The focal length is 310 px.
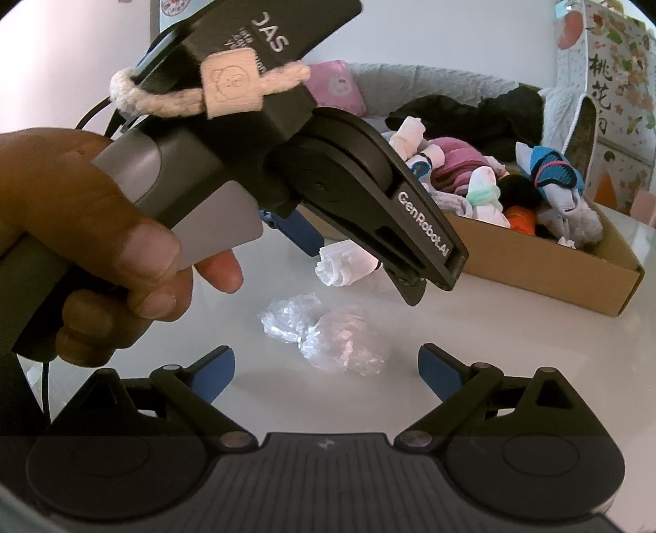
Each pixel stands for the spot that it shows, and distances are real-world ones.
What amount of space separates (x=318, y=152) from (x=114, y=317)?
88mm

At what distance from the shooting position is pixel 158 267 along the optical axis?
0.080 meters

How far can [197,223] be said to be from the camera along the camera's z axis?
4.29 inches

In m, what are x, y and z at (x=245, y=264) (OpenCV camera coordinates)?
(-0.065, -0.013, 0.239)

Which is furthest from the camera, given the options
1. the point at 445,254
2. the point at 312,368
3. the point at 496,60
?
the point at 496,60

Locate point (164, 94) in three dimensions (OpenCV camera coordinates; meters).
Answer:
(-0.047, -0.053, 0.066)

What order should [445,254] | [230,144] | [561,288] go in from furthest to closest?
[561,288], [445,254], [230,144]

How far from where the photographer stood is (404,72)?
1.342 meters

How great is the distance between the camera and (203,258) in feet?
0.388

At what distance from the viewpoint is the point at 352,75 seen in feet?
4.719

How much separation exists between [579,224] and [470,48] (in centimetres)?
166.4

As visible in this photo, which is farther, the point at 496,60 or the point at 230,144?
the point at 496,60

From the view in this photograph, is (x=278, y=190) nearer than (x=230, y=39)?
No

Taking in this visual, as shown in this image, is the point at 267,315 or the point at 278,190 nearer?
the point at 278,190

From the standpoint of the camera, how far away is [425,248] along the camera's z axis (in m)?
0.108

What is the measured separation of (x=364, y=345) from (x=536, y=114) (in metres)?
1.297

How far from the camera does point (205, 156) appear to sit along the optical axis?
9.7 cm

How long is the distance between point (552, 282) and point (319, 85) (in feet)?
5.079

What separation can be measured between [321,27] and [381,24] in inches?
74.03

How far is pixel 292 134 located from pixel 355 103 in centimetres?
161.1

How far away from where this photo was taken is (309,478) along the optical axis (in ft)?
0.147

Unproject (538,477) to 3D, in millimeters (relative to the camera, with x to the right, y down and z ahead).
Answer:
(39, 36, 37)

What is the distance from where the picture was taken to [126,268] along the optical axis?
0.074 m
